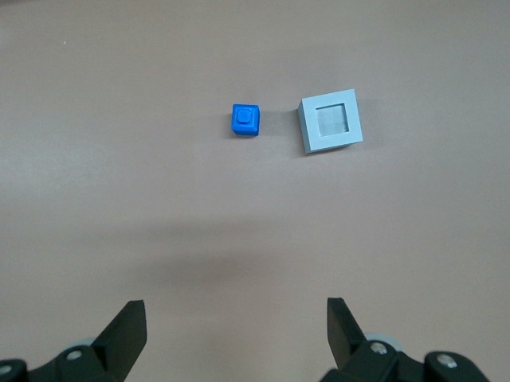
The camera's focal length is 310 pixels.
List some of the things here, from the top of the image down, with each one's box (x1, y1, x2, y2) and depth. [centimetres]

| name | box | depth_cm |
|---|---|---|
| light blue square block | [298, 89, 363, 153] | 53.2 |
| blue cube | [231, 104, 260, 136] | 53.8 |

